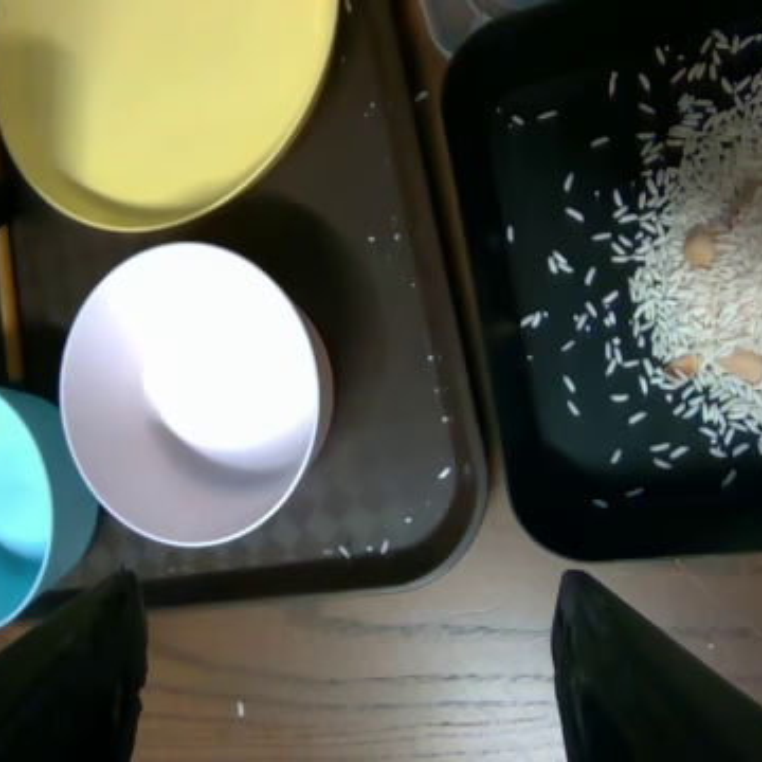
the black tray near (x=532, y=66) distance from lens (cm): 25.3
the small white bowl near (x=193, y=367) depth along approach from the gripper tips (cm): 21.5
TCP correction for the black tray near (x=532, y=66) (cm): right: 7.0, up: 7.1
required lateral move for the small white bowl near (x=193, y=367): left
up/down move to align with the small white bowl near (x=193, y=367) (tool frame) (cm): down: 5.5
